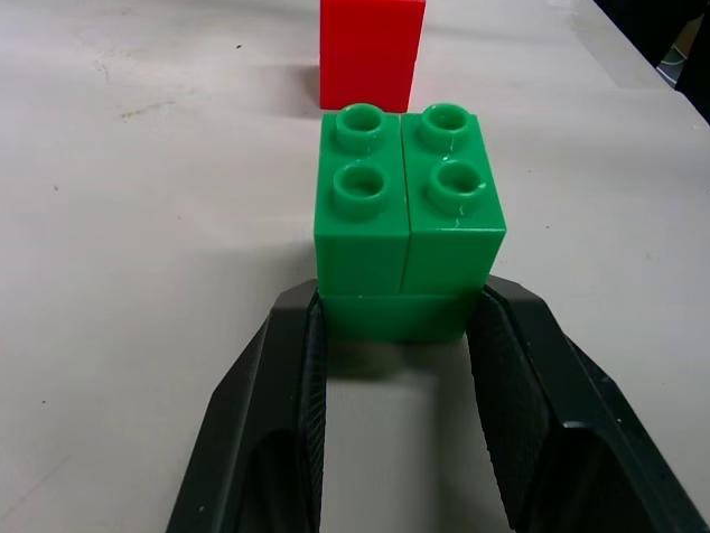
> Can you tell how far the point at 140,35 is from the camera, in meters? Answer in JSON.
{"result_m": 0.179}
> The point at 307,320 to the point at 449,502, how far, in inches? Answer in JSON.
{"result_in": 1.6}
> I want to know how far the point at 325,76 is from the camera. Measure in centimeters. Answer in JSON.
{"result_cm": 15.0}
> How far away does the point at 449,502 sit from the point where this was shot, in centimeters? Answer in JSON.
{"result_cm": 7.8}
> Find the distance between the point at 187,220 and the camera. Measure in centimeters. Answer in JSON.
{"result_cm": 11.8}
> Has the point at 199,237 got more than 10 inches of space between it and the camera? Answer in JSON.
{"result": false}
